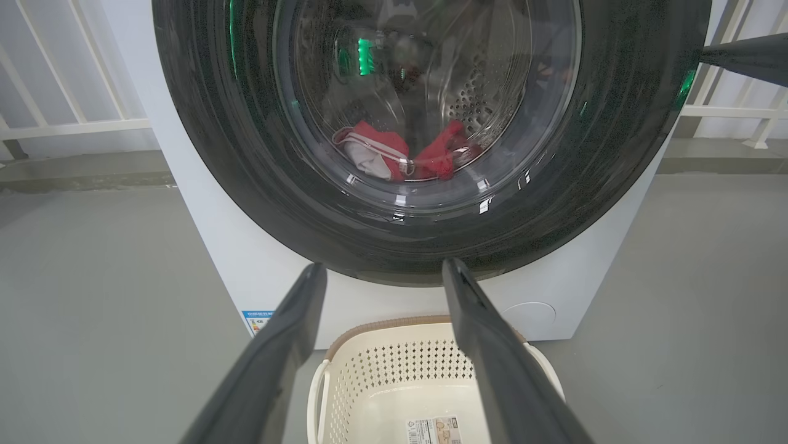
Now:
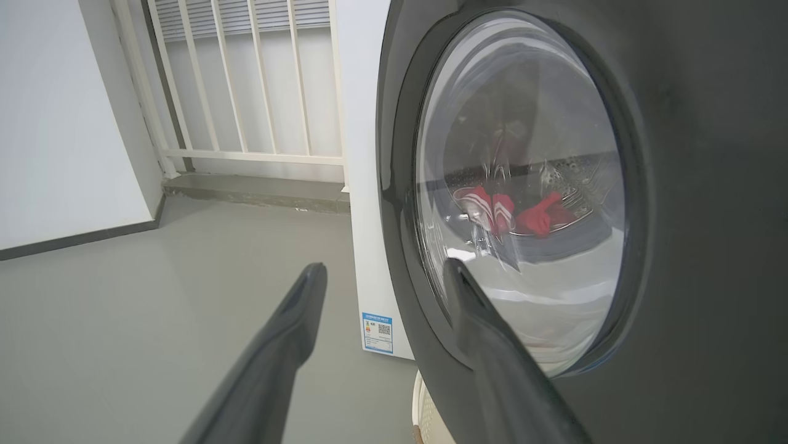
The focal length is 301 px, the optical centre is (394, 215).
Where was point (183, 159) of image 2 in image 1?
[5, 143]
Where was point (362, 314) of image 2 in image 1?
[243, 313]
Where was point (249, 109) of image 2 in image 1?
[72, 63]
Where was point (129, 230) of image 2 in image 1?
out of view
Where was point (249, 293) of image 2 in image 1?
[107, 306]
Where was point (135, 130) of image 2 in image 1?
out of view
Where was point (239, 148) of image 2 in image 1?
[72, 118]
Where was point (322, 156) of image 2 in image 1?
hidden
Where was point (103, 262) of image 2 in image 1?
out of view
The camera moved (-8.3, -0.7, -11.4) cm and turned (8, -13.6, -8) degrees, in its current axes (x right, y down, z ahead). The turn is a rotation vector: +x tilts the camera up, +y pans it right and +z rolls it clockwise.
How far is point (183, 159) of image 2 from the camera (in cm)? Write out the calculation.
Match in image 1: (5, 143)
Lens distortion: too large to triangulate
Estimated depth ~ 143.3 cm
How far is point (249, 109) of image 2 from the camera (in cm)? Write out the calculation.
Match in image 1: (72, 63)
Lens distortion: too large to triangulate
Estimated depth ~ 121.3 cm
